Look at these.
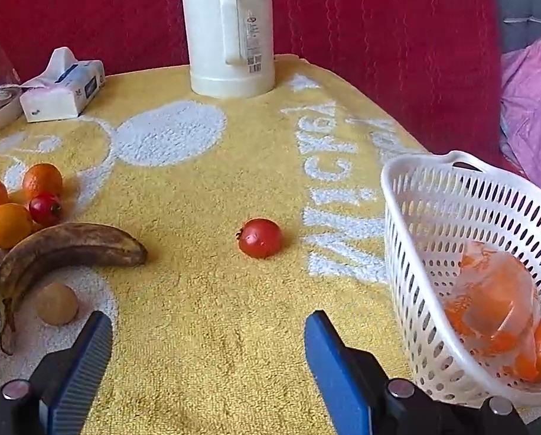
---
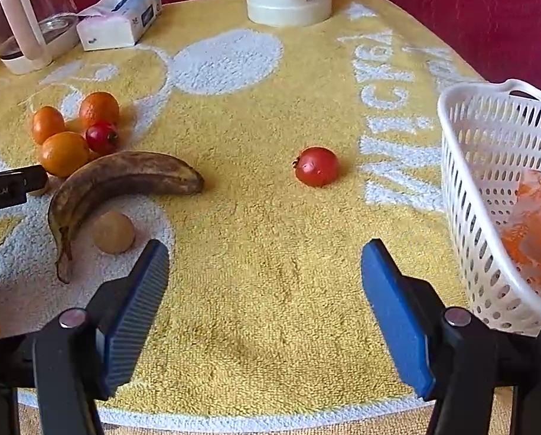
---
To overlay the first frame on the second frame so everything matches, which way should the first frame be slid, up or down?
Up.
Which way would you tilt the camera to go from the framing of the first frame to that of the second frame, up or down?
Down.
